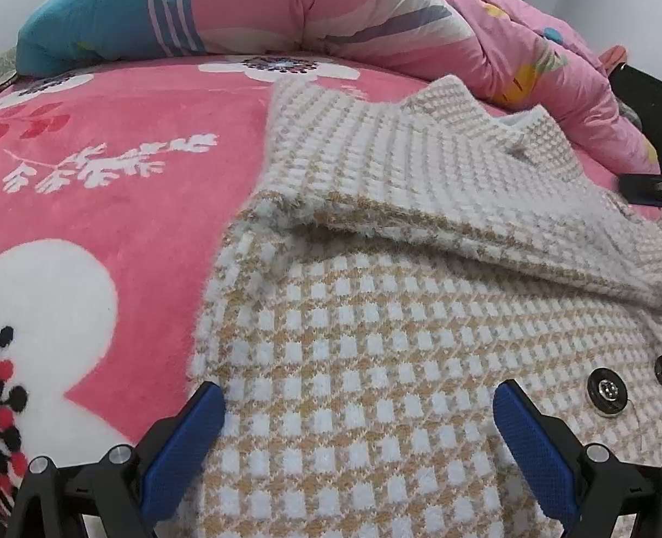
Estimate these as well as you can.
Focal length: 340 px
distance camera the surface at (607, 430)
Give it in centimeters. 10.7
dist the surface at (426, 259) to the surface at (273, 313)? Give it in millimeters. 80
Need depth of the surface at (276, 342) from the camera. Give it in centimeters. 12.0
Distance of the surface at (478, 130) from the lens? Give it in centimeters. 31.6
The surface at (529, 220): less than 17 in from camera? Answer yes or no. Yes.
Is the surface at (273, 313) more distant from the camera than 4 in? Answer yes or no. Yes.
